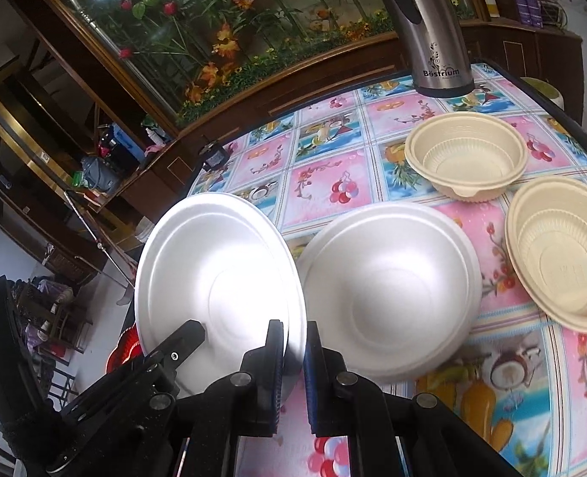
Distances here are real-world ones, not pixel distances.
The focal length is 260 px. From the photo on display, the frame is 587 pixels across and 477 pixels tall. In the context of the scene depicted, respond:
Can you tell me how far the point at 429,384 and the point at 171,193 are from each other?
167.7cm

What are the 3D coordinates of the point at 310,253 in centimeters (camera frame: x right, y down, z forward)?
(1.5, 1.3, 23.1)

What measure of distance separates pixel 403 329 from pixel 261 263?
0.440 ft

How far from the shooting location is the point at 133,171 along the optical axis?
1512mm

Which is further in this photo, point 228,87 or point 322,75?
point 228,87

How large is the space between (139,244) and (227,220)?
2378 millimetres

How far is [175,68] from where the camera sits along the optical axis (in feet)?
3.66

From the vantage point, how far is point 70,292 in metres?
2.31

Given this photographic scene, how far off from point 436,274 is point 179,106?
1587 mm

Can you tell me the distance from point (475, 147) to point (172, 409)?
1.249 ft

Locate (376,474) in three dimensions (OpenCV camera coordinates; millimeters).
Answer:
(19, 51, 38)

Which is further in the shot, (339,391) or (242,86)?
(242,86)

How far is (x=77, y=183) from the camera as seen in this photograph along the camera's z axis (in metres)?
1.50

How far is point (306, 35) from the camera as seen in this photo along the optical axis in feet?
3.21

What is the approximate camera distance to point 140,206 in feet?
5.35

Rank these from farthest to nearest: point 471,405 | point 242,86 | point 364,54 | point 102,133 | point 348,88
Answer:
1. point 102,133
2. point 242,86
3. point 364,54
4. point 348,88
5. point 471,405

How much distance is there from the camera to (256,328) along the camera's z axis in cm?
16.1

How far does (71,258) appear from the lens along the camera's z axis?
9.164 ft

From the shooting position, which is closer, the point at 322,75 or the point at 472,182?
the point at 472,182

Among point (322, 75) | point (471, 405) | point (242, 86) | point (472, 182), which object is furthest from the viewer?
point (242, 86)

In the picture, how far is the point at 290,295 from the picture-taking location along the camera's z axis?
0.11 m

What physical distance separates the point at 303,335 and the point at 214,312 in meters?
0.10

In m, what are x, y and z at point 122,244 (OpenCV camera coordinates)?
(-1.637, 0.022, 2.145)
